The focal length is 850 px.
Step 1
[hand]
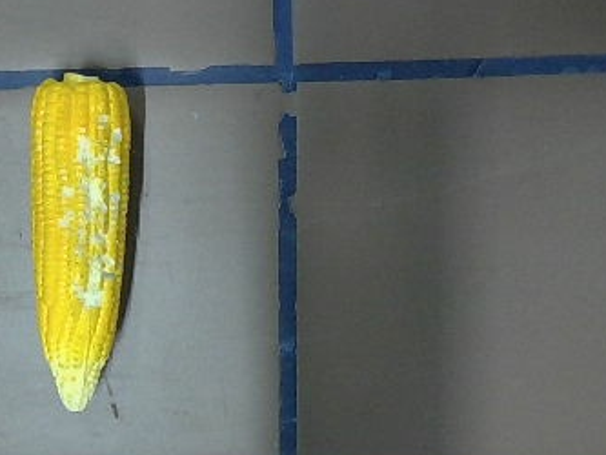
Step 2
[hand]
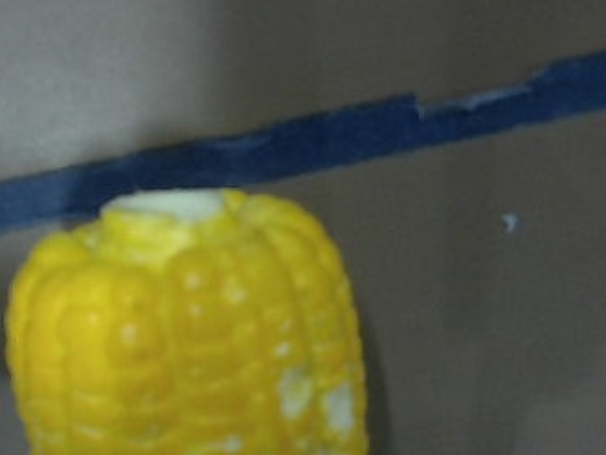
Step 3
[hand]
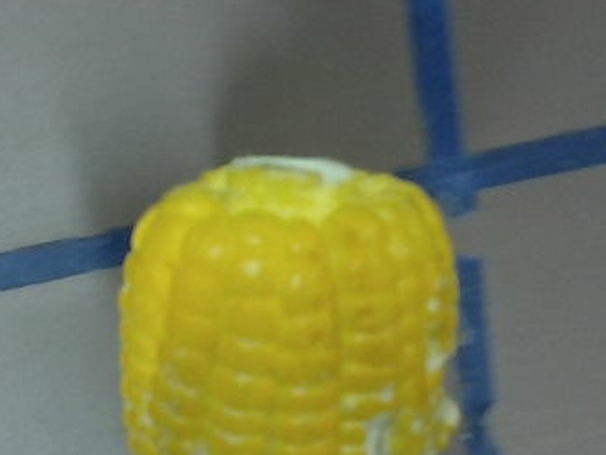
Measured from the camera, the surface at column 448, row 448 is 9.5 in away.
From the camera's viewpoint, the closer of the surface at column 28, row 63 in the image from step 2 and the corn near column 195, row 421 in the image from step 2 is the corn near column 195, row 421 in the image from step 2.
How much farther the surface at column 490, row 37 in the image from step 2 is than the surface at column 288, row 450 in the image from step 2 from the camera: 1.3 in.
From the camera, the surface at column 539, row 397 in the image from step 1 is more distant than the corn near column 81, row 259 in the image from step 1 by 3.5 in.
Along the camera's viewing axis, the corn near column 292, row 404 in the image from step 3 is 4.9 in out.
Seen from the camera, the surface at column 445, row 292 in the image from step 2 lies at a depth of 6.6 in.
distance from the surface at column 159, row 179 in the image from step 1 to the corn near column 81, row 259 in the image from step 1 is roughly 2.7 in
